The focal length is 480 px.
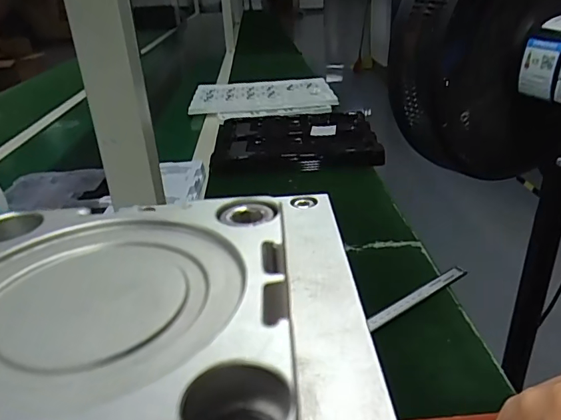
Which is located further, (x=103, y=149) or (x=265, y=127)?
(x=265, y=127)

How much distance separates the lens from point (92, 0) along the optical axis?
1.207ft

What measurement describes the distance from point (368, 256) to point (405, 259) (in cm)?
4.8

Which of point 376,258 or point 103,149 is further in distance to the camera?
point 376,258

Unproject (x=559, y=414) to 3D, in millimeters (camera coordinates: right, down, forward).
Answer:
(105, 77, 175)

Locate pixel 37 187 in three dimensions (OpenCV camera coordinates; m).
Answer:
(-0.404, -0.037, 0.806)

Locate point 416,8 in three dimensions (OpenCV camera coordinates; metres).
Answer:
(0.153, -0.227, 0.529)

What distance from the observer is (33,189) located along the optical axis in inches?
31.77

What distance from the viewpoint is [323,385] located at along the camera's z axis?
9.9cm

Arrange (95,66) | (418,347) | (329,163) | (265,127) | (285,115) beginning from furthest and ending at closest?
(285,115) → (265,127) → (329,163) → (418,347) → (95,66)

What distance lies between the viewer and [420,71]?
653 mm

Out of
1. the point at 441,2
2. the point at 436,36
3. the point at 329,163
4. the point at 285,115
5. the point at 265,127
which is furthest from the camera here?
the point at 285,115

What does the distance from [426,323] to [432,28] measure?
0.344 metres

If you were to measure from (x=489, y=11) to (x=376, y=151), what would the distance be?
0.342 meters

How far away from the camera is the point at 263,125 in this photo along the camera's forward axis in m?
1.028

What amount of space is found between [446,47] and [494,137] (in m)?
0.134

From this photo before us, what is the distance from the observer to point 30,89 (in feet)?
4.268

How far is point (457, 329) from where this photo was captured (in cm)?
46.3

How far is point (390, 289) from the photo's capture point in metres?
0.624

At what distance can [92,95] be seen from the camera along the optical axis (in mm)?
405

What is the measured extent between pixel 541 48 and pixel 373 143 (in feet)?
1.326

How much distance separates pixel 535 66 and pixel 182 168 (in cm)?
54.9

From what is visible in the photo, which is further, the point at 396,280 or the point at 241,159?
the point at 241,159
